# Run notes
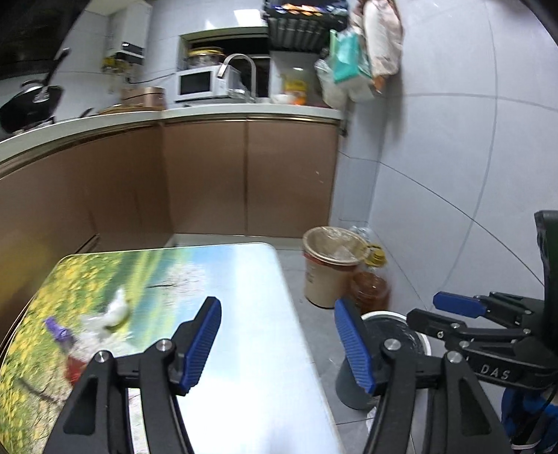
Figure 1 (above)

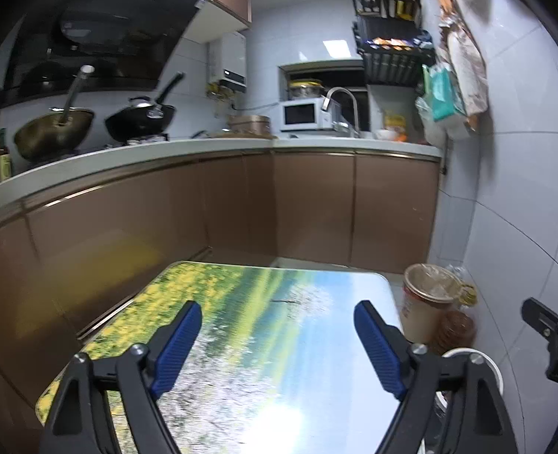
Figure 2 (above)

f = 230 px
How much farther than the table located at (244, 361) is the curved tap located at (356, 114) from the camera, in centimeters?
Approx. 102.8 cm
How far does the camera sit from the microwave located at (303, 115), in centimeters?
Approx. 159.3 cm
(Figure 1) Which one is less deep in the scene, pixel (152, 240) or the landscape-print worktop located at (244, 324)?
The landscape-print worktop located at (244, 324)
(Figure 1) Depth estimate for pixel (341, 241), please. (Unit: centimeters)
Approx. 97.4 cm
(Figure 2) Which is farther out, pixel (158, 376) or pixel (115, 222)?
Pixel (115, 222)
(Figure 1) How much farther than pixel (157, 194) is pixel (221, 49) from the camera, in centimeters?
Approx. 24.0 cm
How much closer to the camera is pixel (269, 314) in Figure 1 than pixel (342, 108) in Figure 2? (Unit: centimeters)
128.9 cm
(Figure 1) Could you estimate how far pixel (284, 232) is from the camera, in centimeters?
Approx. 128.3 cm
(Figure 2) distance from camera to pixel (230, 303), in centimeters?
Approx. 44.7 cm
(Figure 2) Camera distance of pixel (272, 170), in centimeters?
Approx. 125.1 cm
